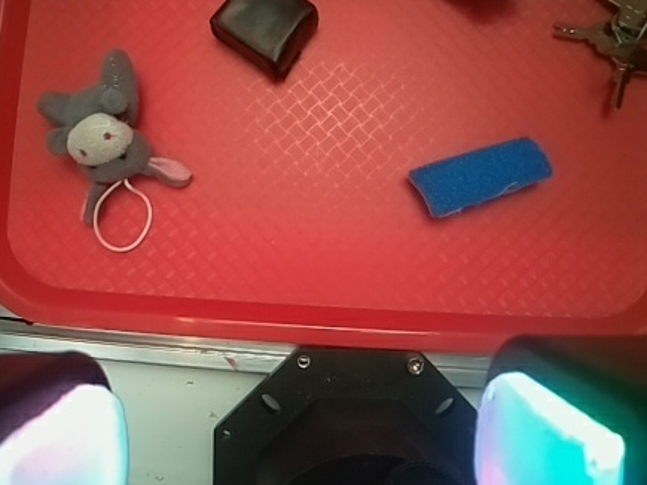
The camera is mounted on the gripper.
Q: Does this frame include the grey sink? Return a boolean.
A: false
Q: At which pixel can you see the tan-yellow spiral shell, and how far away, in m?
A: no tan-yellow spiral shell in this image
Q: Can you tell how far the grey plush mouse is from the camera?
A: approx. 0.250 m
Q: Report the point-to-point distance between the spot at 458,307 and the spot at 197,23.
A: approx. 0.226 m
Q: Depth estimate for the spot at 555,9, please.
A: approx. 0.288 m
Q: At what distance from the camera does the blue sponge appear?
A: approx. 0.272 m
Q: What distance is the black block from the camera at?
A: approx. 0.258 m
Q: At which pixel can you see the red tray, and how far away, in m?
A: 324,290, 0.283 m
